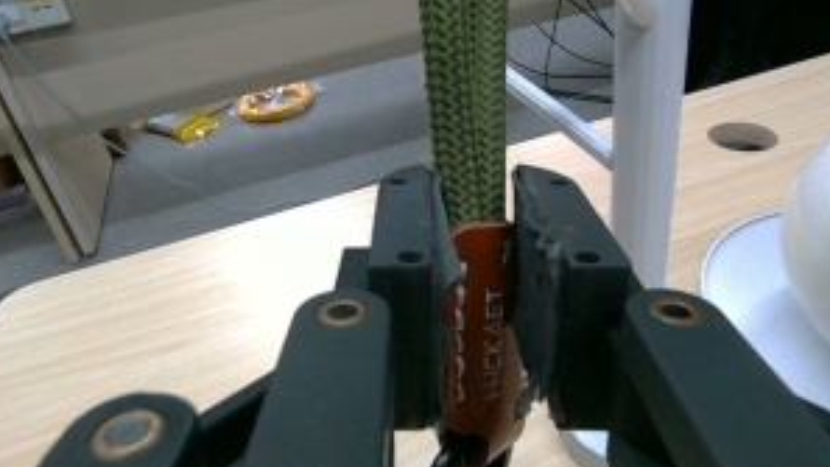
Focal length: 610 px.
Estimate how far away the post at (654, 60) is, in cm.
16.6
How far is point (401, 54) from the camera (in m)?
1.604
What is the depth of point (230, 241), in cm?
42.8
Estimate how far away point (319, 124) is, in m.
2.091
